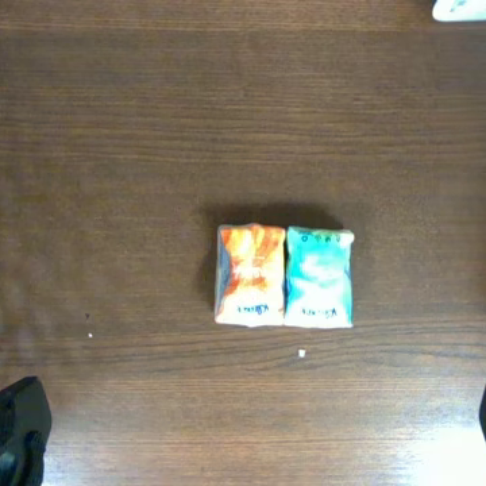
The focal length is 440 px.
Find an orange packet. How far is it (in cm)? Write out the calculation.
Location: (250, 258)
Edges: (249, 326), (251, 224)
Span in the image = sqrt((251 - 249)^2 + (326 - 224)^2) = 102 px
Physical span: about 7.7 cm
Depth = focal length * physical span / span in the image = 440 * 7.7 / 102 = 33.2 cm
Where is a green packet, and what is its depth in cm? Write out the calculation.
Location: (319, 247)
Edges: (318, 327), (320, 230)
Span in the image = sqrt((320 - 318)^2 + (327 - 230)^2) = 97 px
Physical span: about 7.3 cm
Depth = focal length * physical span / span in the image = 440 * 7.3 / 97 = 33.1 cm
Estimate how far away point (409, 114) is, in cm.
35.6
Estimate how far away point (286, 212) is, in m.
0.356
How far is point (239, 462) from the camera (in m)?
0.364
